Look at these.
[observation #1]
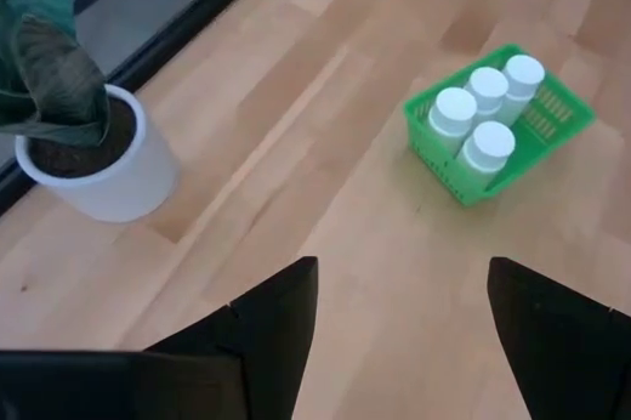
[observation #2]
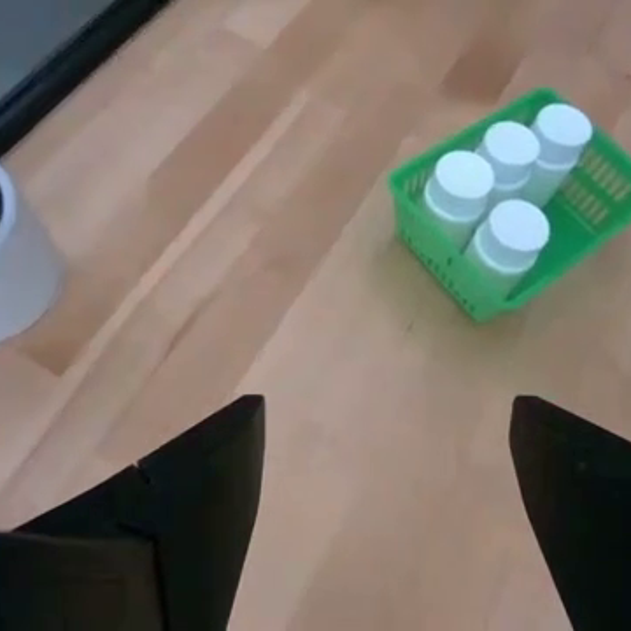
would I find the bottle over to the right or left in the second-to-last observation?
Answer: right
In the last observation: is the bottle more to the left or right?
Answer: right
